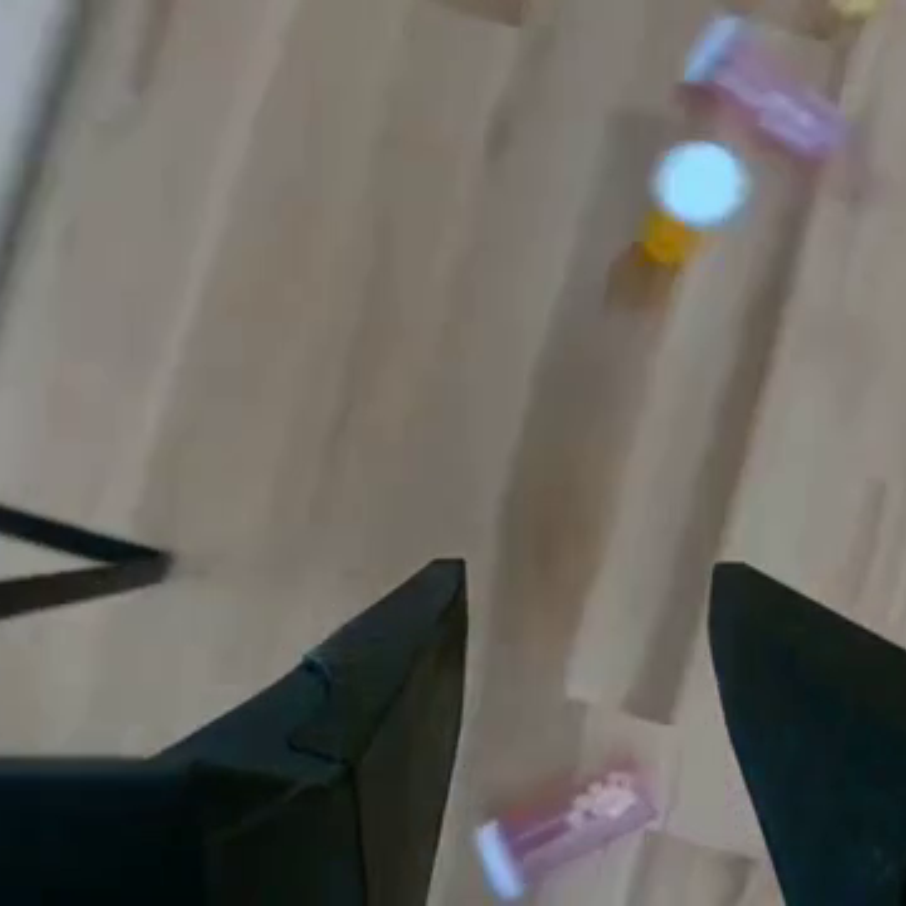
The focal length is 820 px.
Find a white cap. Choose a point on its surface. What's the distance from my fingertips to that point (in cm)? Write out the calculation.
Where the fingertips would meet: pixel (605, 602), depth: about 11.0 cm
White cap: pixel (700, 179), depth: about 26.4 cm
Ahead = object depth - fingertip depth = 26.4 - 11.0 = 15.4 cm
Right of the fingertips: about 4.6 cm
Down from the fingertips: about -11.0 cm
Total distance = sqrt(ahead^2 + right^2 + down^2) = sqrt(15.4^2 + 4.6^2 + (-11.0)^2) = 19.5 cm
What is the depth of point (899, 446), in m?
0.324
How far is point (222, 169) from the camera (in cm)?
32.3
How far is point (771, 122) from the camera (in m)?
0.325
